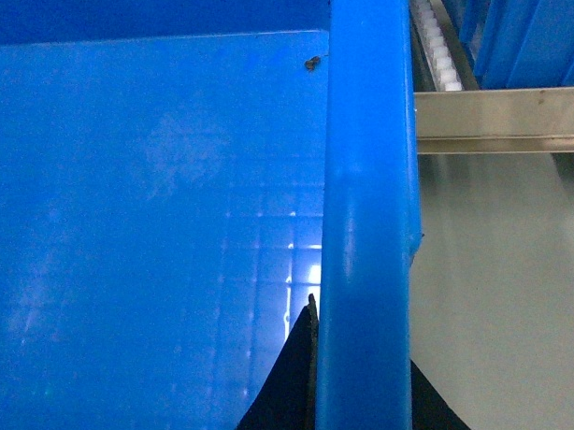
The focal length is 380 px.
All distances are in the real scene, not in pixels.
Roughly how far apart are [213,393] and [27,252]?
0.161m

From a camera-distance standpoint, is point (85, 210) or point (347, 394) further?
point (85, 210)

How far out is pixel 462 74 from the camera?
553 mm

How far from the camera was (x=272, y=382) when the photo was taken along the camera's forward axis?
7.1 cm

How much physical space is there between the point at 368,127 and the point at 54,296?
9.72 inches

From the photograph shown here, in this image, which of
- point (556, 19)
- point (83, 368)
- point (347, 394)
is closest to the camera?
point (347, 394)

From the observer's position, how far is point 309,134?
26.5 cm

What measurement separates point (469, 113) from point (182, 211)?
452 mm

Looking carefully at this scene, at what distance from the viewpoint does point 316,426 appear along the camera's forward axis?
0.061m

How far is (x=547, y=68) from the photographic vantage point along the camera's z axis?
18.27 inches

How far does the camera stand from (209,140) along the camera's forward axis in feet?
0.859

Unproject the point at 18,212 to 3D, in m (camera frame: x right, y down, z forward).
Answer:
(-0.191, -0.002, 0.269)

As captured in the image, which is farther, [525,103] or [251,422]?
[525,103]

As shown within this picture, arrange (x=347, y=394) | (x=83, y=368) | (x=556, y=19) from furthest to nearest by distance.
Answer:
(x=556, y=19) → (x=83, y=368) → (x=347, y=394)

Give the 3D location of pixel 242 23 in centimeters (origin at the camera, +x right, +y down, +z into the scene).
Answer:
(-3.3, -14.3, 28.3)

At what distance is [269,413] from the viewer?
65mm

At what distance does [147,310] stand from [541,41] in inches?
20.13

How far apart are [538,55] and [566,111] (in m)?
0.100

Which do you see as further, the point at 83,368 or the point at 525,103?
the point at 525,103

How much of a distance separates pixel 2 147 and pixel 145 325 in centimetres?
18.2

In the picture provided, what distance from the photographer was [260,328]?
226 mm

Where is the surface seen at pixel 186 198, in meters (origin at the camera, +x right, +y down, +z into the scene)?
(-0.066, -0.011, 0.248)

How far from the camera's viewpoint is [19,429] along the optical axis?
0.716 feet
